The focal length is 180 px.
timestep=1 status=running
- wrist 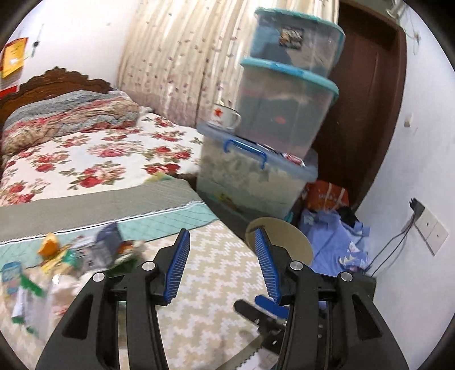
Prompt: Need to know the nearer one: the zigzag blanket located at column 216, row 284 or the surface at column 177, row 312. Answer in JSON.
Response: {"value": "surface at column 177, row 312"}

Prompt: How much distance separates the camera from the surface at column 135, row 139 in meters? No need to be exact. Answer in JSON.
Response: {"value_m": 1.05}

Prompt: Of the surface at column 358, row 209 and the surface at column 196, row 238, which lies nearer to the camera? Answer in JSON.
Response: {"value": "surface at column 196, row 238"}

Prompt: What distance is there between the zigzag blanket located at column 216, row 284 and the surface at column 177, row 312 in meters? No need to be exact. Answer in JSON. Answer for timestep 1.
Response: {"value_m": 0.09}

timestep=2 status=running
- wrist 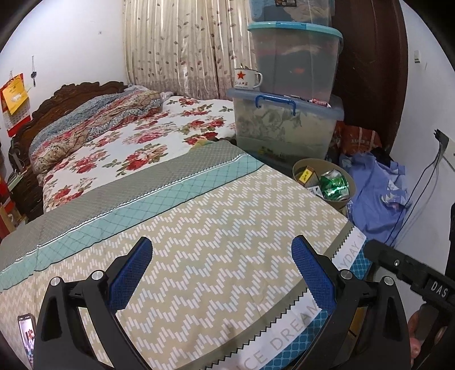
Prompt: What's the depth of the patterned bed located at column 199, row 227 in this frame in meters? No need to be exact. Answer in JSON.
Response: {"value_m": 0.33}

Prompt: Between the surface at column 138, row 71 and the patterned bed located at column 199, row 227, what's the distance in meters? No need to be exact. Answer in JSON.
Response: {"value_m": 2.33}

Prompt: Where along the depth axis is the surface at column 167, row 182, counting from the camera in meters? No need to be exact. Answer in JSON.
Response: {"value_m": 0.45}

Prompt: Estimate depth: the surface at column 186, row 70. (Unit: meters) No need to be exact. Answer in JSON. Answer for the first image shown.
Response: {"value_m": 1.24}

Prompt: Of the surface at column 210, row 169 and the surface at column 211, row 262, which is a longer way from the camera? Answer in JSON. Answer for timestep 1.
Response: {"value": "surface at column 210, row 169"}

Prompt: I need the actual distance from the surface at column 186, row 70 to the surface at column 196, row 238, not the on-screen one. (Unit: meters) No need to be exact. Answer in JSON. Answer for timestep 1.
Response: {"value_m": 1.46}

